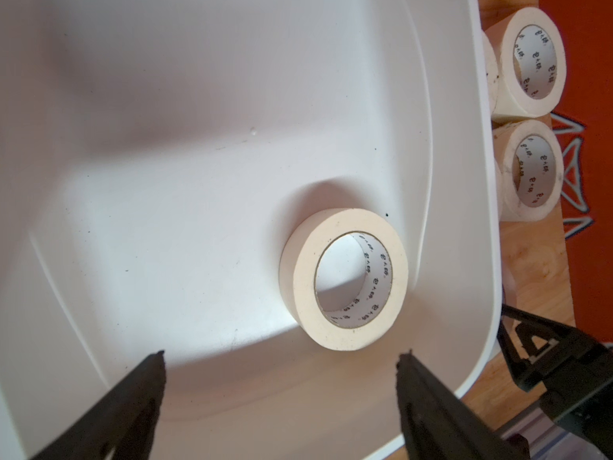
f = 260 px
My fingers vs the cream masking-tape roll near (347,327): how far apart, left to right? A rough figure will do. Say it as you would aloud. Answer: right: six centimetres
